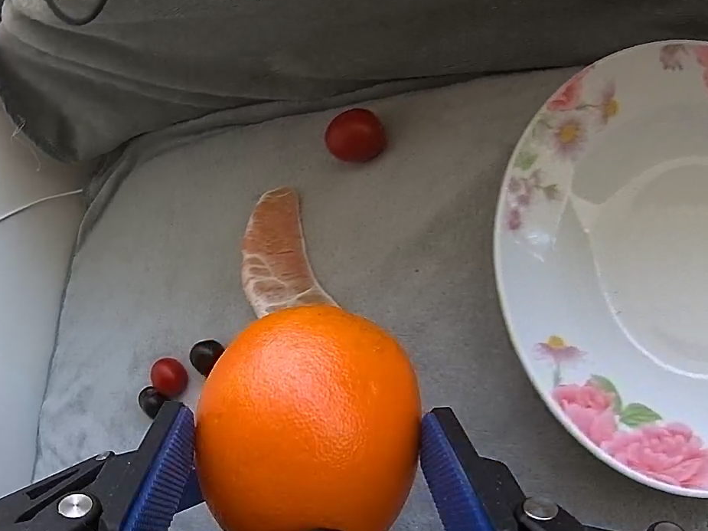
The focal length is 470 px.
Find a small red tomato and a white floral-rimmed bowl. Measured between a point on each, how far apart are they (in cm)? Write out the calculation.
Small red tomato: pixel (357, 134), depth ≈ 24.4 cm
White floral-rimmed bowl: pixel (696, 265), depth ≈ 13.8 cm
Difference across the image ≈ 14.7 cm
Depth difference = 24.4 − 13.8 = 10.6 cm
Straight-line distance = √(difference across the image² + depth difference²) = √(14.7² + 10.6²) = 18.1 cm
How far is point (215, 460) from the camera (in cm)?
11.0
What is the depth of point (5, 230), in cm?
41.1
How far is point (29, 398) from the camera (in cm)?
43.1
